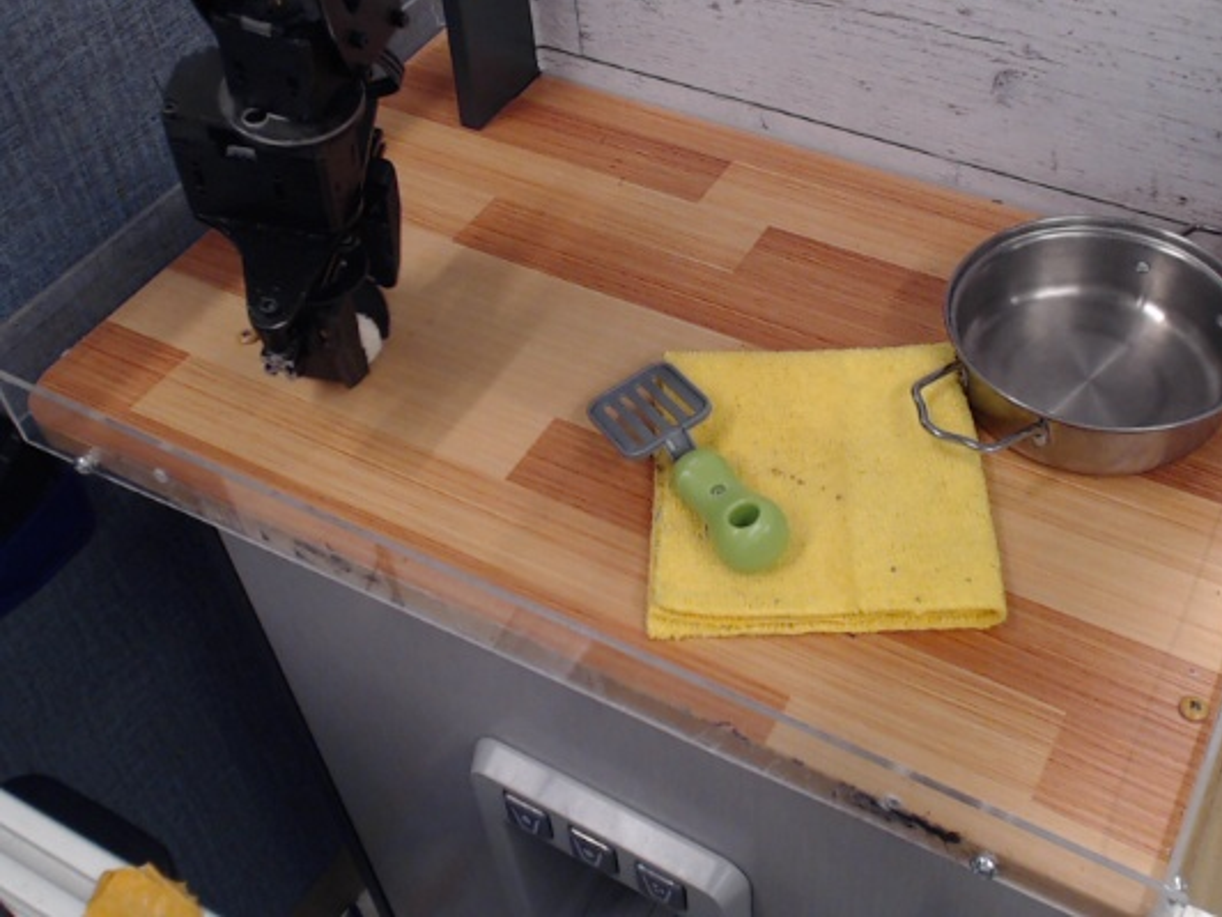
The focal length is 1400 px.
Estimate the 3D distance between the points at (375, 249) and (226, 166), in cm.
8.5
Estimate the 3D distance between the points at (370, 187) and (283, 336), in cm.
7.0
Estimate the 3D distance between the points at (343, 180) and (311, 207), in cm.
1.3
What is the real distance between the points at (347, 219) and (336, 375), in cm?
6.2
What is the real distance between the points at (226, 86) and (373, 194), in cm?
7.5
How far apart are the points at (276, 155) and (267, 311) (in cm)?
4.6
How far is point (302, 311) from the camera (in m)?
0.426
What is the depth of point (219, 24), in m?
0.371
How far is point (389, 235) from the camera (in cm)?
48.2
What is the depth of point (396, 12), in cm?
40.3
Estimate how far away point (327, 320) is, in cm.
42.9
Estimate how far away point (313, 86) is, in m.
0.382
